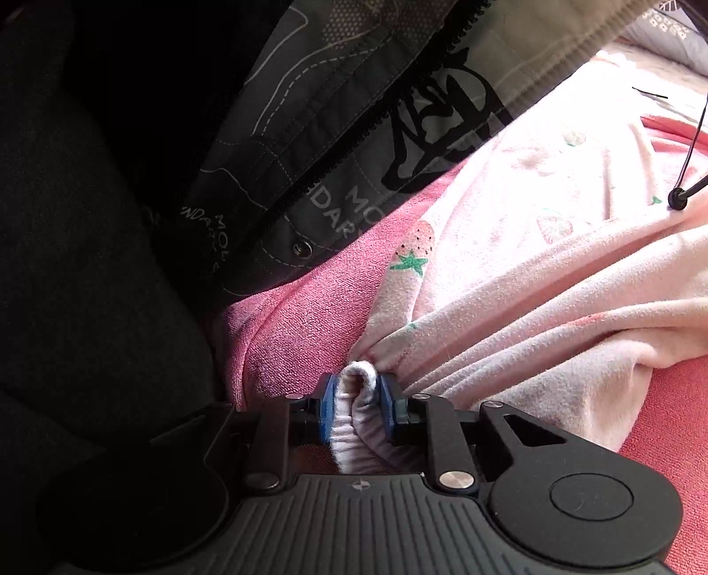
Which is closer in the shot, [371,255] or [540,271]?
[540,271]

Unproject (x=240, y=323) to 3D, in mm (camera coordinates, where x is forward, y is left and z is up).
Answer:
(234, 89, -16)

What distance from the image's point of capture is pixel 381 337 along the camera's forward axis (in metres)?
0.18

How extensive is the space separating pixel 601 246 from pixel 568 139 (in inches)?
6.19

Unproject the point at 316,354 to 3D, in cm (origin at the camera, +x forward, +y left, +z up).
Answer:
(20.5, 2.8, -3.3)

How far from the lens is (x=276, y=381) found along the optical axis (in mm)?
201

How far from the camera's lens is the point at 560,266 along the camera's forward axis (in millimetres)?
155

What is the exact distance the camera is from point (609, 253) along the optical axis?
151 millimetres

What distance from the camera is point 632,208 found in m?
0.17

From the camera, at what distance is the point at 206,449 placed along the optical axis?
6.2cm

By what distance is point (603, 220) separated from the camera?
175mm

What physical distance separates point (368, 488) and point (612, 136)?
349 mm

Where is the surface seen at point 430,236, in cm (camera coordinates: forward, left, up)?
(20.7, -4.5, 4.2)

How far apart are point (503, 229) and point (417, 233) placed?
0.06 meters

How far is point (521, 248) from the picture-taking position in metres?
0.19

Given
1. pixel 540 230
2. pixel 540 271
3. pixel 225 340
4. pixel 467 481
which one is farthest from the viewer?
pixel 225 340

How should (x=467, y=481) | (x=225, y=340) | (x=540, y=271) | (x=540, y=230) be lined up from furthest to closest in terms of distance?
(x=225, y=340), (x=540, y=230), (x=540, y=271), (x=467, y=481)

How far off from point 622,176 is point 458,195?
0.477ft

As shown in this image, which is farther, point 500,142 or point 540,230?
point 500,142

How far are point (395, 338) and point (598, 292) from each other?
0.11 m

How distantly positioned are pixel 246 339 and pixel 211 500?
0.19 meters

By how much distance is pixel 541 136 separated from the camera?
0.814 ft

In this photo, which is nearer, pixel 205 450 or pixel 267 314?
pixel 205 450
